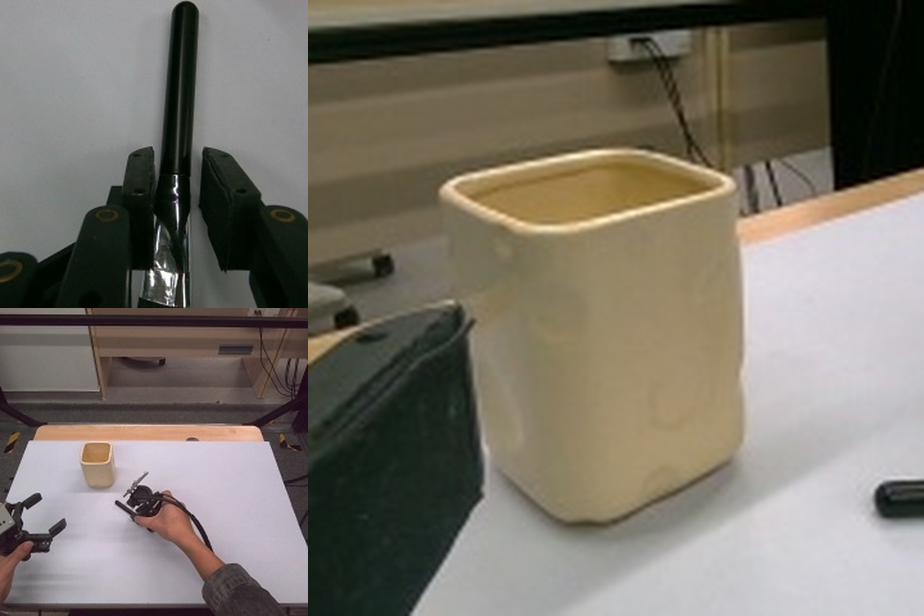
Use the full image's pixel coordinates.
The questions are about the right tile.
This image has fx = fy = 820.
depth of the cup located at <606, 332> About 9.9 in
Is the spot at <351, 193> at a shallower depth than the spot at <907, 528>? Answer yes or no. No
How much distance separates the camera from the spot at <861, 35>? About 60.3 in
